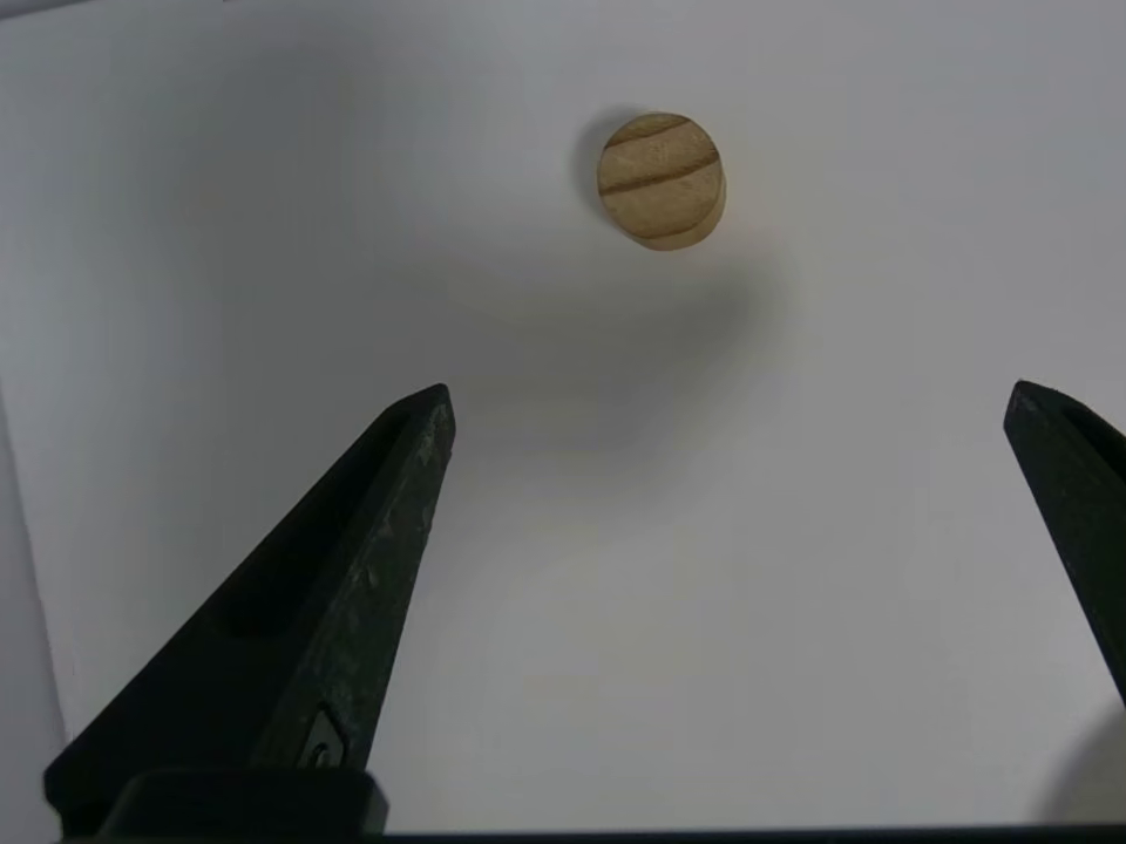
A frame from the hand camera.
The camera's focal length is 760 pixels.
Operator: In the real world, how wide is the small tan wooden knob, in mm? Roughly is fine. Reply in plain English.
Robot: The physical width of the small tan wooden knob comes out to 31 millimeters.
